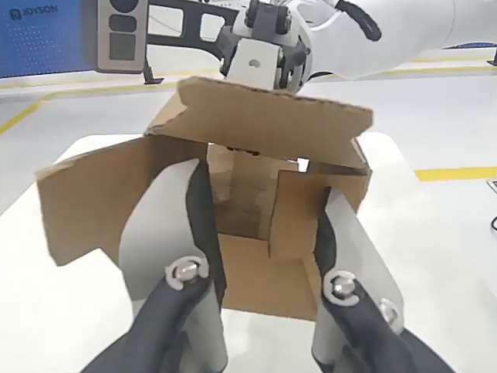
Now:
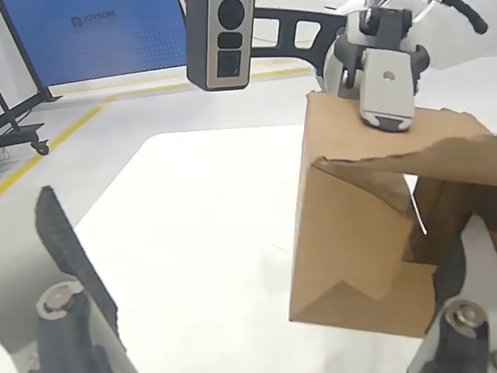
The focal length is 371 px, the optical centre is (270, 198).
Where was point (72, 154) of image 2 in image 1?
[1, 154]
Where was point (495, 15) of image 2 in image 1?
[400, 30]
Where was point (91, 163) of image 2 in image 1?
[24, 163]
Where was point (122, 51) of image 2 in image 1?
[65, 48]
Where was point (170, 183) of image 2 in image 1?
hidden
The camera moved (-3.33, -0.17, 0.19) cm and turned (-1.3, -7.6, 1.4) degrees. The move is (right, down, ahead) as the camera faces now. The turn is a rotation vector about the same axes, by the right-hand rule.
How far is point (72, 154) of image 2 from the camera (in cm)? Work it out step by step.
Same point in image 1: (1, 154)
Lens distortion: too large to triangulate
Depth by eye: about 228.0 cm
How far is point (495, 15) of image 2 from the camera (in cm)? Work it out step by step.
Same point in image 1: (400, 30)
Lens distortion: too large to triangulate
Depth by eye: about 32.4 cm
